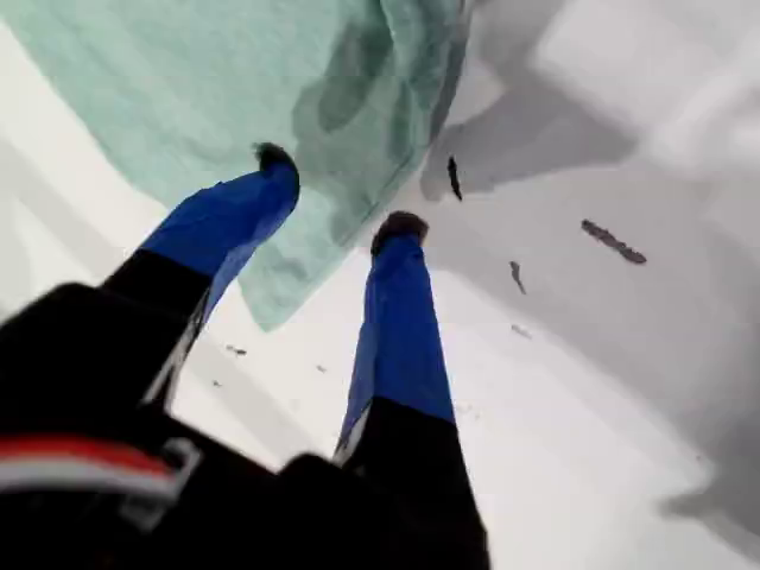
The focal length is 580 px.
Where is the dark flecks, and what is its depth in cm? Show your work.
Location: (612, 240)
Opposite edges: (582, 222), (645, 263)
Span in pixels = √((645 − 582)² + (263 − 222)²) = 75 px
Physical span ≈ 2.0 cm
Depth = focal length × physical span / span in pixels = 580 × 2.0 / 75 = 15.5 cm
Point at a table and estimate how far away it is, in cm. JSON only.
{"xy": [618, 392], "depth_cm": 18.5}
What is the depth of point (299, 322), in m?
0.25
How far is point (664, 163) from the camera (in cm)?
14.5
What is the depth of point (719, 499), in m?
0.19
